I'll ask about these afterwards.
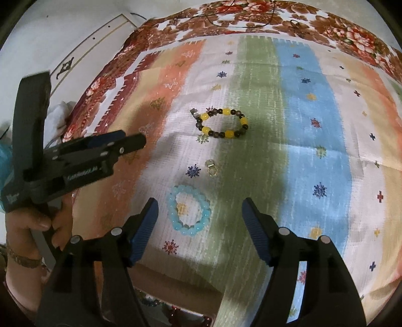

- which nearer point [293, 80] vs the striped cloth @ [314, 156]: striped cloth @ [314, 156]
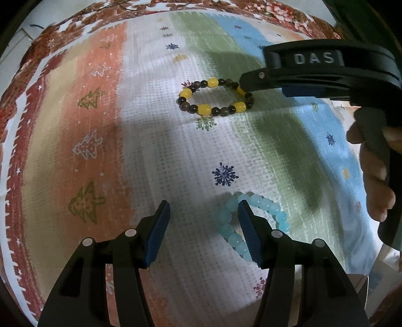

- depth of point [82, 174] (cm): 11.8
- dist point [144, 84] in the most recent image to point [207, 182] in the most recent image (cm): 14.2
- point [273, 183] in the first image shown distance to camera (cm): 19.0
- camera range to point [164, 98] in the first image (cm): 32.3
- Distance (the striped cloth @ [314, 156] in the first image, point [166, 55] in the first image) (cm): 52.8
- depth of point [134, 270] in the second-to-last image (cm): 18.5
